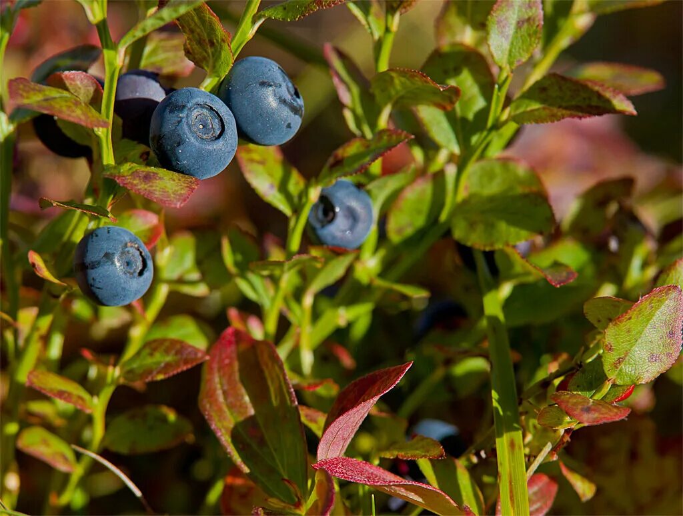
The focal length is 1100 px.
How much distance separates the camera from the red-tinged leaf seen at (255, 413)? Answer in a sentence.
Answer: The red-tinged leaf seen at (255, 413) sits about 0.103 metres away.
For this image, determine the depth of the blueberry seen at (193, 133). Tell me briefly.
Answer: Somewhere near 0.089 metres.
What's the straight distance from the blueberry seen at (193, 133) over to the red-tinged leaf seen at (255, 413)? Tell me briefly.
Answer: Straight line: 0.029 metres.
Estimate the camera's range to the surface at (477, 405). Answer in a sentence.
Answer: I'd estimate 0.134 metres.
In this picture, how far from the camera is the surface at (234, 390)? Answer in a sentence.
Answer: Its depth is about 0.104 metres.
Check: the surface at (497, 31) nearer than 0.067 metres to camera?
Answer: No.
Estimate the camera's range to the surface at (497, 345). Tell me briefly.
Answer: 0.105 metres.
